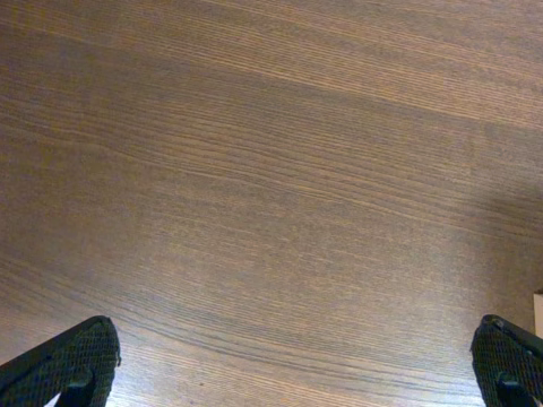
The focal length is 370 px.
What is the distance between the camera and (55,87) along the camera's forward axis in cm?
38.4

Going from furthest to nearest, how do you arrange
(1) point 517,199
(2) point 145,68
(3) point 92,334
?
(2) point 145,68
(1) point 517,199
(3) point 92,334

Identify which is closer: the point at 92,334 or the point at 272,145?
the point at 92,334

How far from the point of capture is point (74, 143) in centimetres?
38.1

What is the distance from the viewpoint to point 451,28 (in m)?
0.334

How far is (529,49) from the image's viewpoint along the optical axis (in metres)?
0.324

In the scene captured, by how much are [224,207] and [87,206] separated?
13.8cm

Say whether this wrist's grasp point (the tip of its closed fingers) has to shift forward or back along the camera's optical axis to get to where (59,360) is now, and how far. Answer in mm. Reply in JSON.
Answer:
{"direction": "back", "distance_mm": 18}

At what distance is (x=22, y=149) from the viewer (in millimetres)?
388

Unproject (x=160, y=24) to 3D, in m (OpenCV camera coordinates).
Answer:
(-0.109, -0.177, 0.371)

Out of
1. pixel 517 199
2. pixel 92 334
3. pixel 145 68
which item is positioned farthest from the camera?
pixel 145 68

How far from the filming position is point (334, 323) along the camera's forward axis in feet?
1.125

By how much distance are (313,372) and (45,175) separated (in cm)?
32.8

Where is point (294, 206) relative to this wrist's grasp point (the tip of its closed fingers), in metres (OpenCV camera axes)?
(0.016, -0.031, 0.255)

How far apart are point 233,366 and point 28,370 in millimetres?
312

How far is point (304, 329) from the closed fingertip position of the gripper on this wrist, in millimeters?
267

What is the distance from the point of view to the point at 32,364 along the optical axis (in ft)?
0.232

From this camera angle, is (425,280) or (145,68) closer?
(425,280)

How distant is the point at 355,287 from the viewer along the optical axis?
0.341 meters

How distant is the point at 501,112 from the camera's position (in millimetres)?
326

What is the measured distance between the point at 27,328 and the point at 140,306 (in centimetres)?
11.9

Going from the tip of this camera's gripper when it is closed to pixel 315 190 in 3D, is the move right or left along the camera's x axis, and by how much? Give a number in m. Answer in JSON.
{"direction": "right", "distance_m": 0.035}

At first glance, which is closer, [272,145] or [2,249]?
[272,145]

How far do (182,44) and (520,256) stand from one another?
1.251 feet

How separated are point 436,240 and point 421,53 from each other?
0.581 ft

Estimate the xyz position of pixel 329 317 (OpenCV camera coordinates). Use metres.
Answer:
(0.056, 0.108, 0.344)

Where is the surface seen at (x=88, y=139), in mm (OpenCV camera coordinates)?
(-180, -63, 378)
